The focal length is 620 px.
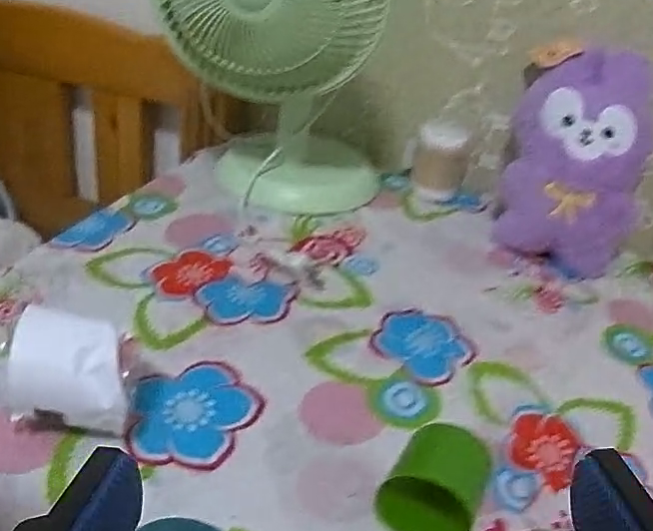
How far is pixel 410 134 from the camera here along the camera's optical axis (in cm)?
68.9

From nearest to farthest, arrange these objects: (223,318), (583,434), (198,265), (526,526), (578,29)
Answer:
1. (526,526)
2. (583,434)
3. (223,318)
4. (198,265)
5. (578,29)

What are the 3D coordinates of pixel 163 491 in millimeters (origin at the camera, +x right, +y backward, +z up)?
(-90, -311, -122)

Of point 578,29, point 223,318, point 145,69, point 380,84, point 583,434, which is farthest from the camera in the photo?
point 145,69

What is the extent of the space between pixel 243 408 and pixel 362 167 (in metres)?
0.35

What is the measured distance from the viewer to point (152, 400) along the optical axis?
0.37 metres

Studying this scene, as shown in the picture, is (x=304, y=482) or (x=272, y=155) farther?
(x=272, y=155)

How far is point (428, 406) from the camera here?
39.0cm

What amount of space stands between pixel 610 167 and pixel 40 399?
1.628 feet

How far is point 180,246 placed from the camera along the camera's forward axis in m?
0.52

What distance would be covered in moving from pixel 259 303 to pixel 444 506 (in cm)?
21.5

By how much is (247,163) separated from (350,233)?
0.14 m

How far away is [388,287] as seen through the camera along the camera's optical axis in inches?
19.83

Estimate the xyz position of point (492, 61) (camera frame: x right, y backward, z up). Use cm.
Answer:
(17.4, -61.2, 21.8)

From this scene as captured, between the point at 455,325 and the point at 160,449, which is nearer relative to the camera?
the point at 160,449

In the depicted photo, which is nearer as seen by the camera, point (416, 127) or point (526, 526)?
point (526, 526)

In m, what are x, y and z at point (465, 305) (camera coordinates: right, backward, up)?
(0.114, -0.495, -0.033)

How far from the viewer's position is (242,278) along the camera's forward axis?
1.611 feet

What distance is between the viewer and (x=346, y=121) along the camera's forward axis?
715 mm

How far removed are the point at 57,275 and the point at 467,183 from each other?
0.45 meters

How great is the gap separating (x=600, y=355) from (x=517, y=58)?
1.064ft

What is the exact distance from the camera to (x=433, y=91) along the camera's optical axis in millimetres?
655

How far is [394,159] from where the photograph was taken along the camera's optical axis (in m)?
0.71
